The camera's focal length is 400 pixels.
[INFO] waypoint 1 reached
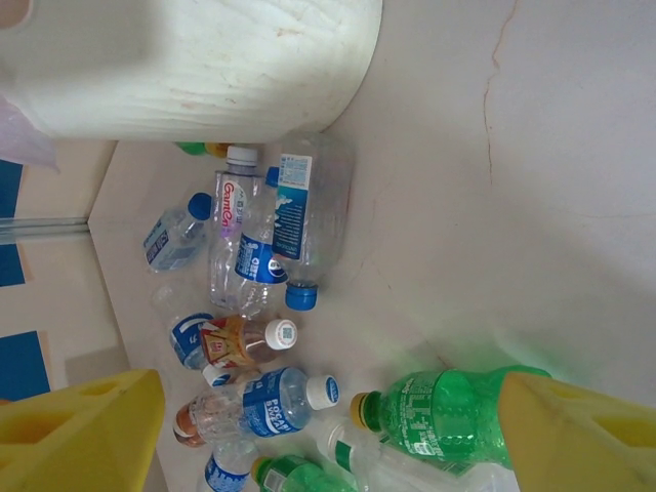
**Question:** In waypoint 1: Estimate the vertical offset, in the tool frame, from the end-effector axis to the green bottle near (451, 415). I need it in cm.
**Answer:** down 14.4

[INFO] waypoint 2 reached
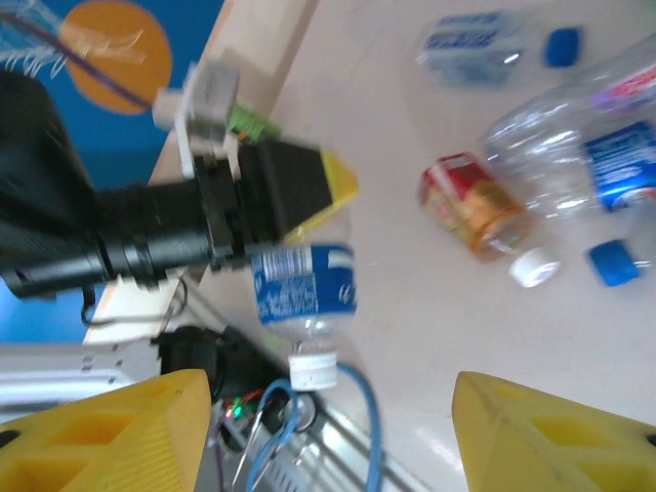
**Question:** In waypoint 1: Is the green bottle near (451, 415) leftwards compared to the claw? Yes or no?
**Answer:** No

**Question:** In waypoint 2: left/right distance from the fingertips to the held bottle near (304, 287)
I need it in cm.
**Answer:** left 1.6

